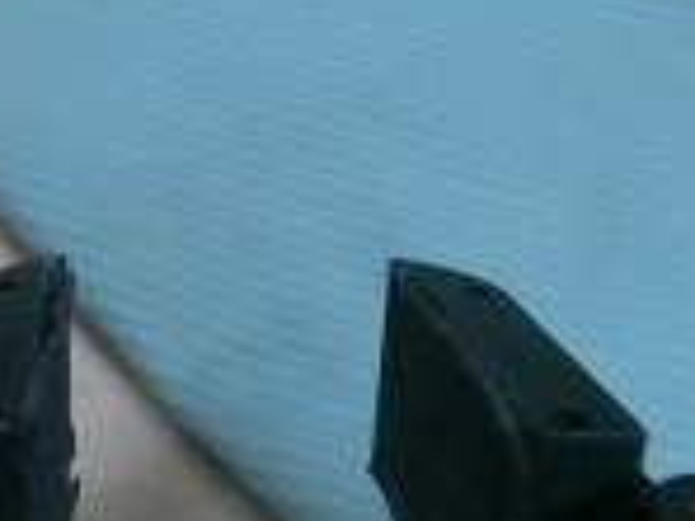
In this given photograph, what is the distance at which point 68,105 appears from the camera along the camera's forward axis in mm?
151

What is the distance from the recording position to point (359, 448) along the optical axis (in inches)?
5.23

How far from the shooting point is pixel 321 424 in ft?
0.437

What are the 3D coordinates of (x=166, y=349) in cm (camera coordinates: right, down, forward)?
(-2.4, 1.2, 13.4)

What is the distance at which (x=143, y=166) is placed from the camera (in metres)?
0.148

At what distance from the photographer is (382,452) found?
102mm

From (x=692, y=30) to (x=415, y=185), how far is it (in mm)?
63

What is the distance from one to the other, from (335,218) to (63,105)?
44mm

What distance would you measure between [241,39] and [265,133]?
0.019 m

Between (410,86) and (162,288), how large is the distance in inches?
2.19

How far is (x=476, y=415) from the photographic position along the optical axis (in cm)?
8.3

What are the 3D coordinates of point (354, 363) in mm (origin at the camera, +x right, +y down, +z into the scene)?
(0, 14, 139)

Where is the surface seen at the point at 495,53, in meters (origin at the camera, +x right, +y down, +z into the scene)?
(0.023, -0.034, 0.176)

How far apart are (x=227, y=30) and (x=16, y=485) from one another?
11.0 centimetres

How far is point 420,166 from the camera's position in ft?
0.527

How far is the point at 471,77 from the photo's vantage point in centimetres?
17.3

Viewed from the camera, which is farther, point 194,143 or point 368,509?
point 194,143

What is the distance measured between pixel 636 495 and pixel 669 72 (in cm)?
11.9

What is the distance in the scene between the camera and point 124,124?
0.151m
